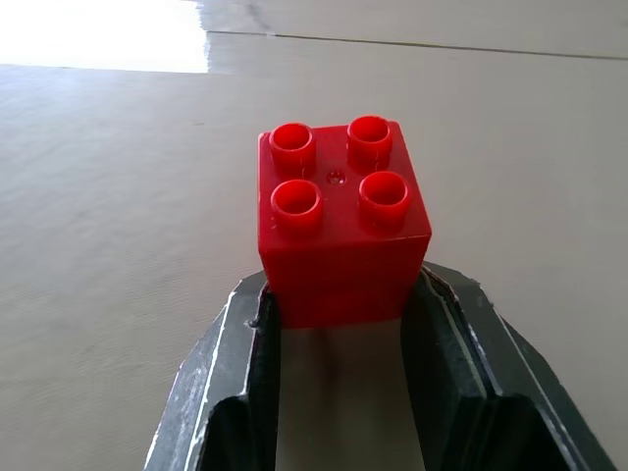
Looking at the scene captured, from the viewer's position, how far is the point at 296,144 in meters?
0.08

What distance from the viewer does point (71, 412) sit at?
83 millimetres

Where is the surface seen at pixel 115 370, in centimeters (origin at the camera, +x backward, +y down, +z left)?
(-8.8, 3.1, 4.5)

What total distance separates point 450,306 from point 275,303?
34 millimetres

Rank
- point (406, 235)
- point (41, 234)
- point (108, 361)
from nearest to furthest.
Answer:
point (406, 235), point (108, 361), point (41, 234)

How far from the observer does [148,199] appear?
0.381ft

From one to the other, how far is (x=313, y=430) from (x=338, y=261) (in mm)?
39

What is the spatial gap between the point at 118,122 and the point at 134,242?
0.06 meters

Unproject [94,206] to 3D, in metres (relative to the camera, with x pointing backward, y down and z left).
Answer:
(-0.115, -0.009, 0.064)

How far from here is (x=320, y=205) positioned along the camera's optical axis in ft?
0.23

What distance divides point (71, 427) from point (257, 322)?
0.05 m

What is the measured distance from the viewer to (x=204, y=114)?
0.14 meters

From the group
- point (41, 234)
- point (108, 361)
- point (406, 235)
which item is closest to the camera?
point (406, 235)

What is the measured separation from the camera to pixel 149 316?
96mm

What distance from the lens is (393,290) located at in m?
0.08

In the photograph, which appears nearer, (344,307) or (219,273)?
(344,307)

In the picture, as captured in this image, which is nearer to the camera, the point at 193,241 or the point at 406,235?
the point at 406,235

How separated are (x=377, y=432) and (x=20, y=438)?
0.07 meters

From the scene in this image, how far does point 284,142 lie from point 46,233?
79 millimetres

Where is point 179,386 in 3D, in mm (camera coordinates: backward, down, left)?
(-61, 24, 20)

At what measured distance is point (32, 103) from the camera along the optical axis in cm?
14.4

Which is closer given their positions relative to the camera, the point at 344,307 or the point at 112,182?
the point at 344,307

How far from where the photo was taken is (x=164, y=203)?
11.5cm
